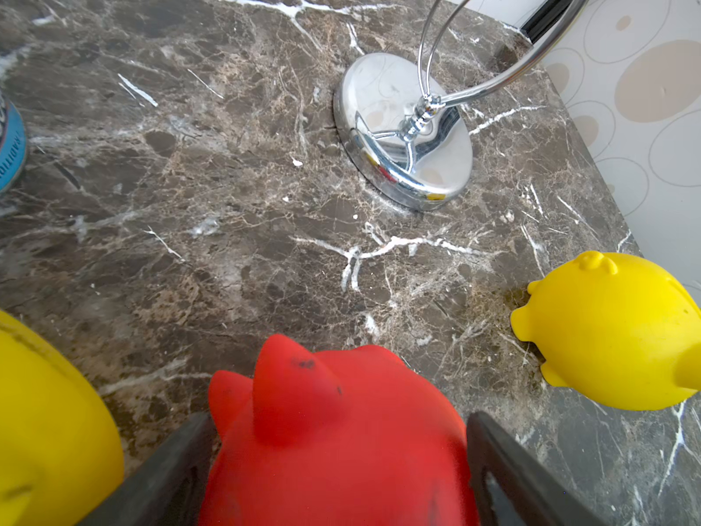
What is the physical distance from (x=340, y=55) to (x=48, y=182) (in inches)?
9.69

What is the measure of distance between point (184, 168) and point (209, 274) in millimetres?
64

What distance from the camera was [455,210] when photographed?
0.951ft

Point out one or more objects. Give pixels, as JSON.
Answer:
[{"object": "red piggy bank", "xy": [337, 446]}]

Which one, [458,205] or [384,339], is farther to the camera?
[458,205]

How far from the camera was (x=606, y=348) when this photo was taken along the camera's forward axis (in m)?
0.213

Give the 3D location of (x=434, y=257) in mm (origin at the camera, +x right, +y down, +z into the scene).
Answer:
(71, -5, 255)

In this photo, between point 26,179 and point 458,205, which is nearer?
point 26,179

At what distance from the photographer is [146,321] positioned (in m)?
0.141

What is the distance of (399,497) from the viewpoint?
79 mm

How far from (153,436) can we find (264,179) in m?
0.148

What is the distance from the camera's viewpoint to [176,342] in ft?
0.476

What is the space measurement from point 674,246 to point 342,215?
2.000 feet

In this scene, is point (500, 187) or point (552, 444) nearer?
point (552, 444)

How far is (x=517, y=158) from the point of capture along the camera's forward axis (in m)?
0.382

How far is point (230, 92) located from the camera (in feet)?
0.675

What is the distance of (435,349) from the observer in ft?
0.739

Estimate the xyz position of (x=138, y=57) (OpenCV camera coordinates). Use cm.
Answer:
(-13.5, -12.3, 18.0)
